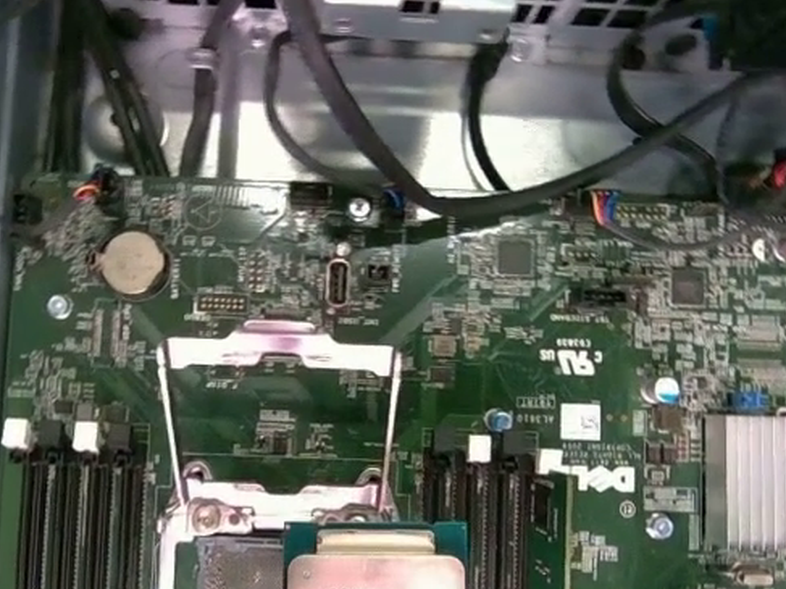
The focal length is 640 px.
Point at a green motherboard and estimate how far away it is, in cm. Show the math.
Position in the image: (573, 363)
Edges: (4, 456), (710, 456)
Size in the image = 710 - 4 = 706 px
Real size: about 22.0 cm
Depth = focal length * real size / size in the image = 640 * 22.0 / 706 = 19.9 cm
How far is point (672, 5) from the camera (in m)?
0.206
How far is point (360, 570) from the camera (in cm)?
14.7
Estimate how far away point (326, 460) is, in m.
0.203
